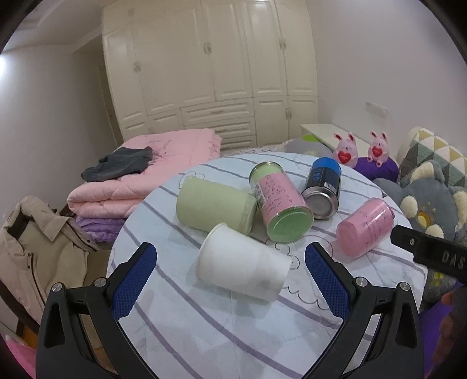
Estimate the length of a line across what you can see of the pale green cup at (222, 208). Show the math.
True size ≈ 10.7 cm
Endpoints: (177, 198), (254, 215)
Size in the image = √((254 − 177)² + (215 − 198)²) = 79 px
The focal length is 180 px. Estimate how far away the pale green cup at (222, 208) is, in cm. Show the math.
Distance = focal length × true size ÷ size in the image = 180 × 10.7 ÷ 79 = 24.4 cm
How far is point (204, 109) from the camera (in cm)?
173.6
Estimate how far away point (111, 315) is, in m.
0.04
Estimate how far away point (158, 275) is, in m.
0.21
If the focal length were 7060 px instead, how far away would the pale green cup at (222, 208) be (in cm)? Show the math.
Distance = focal length × true size ÷ size in the image = 7060 × 10.7 ÷ 79 = 956.2 cm
